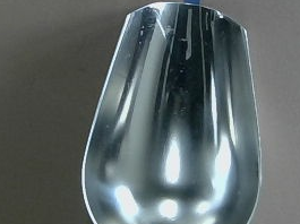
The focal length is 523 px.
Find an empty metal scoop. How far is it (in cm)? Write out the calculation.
Location: (173, 140)
Edges: (83, 161), (259, 161)
Size in pixels = 259 - 83 = 176 px
True size ~ 9.8 cm
Depth = focal length * true size / size in pixels = 523 * 9.8 / 176 = 29.1 cm
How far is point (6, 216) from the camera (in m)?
0.333
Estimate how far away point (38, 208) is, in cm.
33.1
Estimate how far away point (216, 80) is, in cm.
30.1
